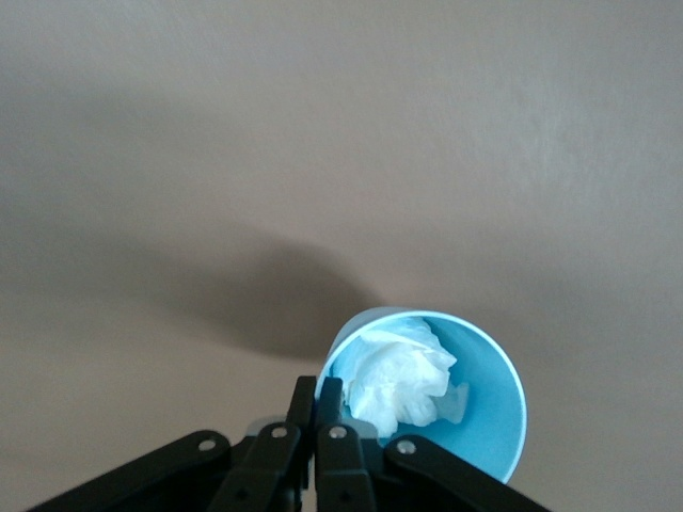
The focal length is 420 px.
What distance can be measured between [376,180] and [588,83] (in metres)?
0.120

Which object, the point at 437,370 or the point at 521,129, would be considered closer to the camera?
the point at 437,370

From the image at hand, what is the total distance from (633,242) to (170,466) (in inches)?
10.27

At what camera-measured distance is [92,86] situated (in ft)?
0.666

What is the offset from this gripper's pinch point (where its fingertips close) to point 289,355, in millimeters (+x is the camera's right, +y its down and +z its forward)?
(-24, -4, 90)

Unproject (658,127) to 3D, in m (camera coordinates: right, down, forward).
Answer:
(0.168, -0.071, 0.220)

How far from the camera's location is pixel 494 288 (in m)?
0.246

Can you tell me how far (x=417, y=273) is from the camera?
242 mm

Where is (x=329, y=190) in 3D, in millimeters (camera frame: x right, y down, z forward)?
(-8, -38, 224)

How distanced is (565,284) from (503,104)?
113 millimetres

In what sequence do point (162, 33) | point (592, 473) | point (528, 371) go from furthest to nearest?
point (592, 473) > point (528, 371) > point (162, 33)

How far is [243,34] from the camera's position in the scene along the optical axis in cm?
19.9

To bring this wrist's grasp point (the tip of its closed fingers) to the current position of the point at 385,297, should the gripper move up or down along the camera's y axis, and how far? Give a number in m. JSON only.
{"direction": "up", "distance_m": 0.041}

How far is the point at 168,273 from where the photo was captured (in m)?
0.235

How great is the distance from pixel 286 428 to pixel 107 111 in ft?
0.601

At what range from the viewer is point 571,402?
0.894 feet

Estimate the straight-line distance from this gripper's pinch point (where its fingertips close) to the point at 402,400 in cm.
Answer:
4.4

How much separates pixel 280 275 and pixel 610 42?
0.691ft

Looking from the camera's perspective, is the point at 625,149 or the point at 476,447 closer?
the point at 476,447

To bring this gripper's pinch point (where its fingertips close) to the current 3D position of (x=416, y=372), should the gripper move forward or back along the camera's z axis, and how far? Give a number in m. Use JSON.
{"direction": "forward", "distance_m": 0.022}

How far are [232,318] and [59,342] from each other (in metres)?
0.105

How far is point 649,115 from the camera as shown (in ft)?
0.715

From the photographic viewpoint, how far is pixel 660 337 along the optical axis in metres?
0.260

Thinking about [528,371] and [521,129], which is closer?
[521,129]

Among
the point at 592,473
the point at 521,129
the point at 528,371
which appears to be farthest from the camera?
the point at 592,473

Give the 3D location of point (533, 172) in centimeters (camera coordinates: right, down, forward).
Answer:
(10.3, -4.8, 22.5)

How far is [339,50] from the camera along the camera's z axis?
0.665ft
